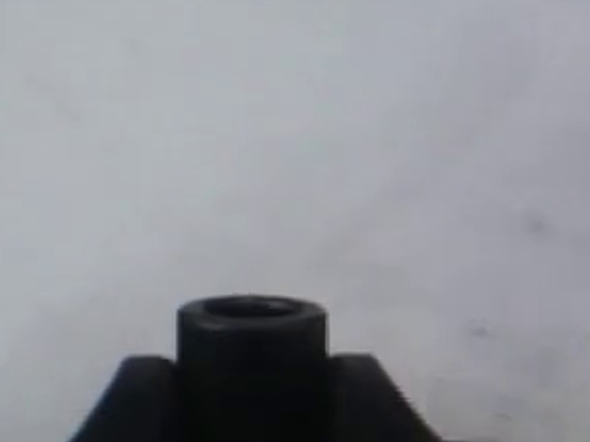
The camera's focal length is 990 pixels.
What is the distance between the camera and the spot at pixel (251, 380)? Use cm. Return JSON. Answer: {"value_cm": 10.6}
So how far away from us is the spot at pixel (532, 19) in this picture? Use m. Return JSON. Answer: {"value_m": 0.473}
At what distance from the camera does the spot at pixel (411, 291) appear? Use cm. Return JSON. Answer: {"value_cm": 42.2}
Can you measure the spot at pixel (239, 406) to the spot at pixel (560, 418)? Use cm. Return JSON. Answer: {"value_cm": 28.9}
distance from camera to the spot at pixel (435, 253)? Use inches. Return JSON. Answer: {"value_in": 16.8}
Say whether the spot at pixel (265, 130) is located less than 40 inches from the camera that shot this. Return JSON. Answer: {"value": true}
